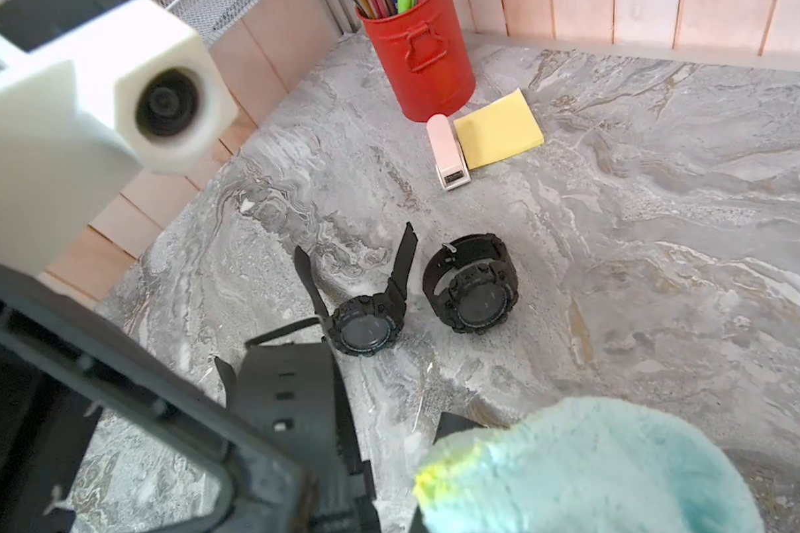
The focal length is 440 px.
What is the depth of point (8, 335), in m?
0.08
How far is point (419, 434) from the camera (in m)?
0.32
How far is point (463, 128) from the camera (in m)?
0.47
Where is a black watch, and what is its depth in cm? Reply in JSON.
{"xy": [476, 300], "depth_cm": 32.4}
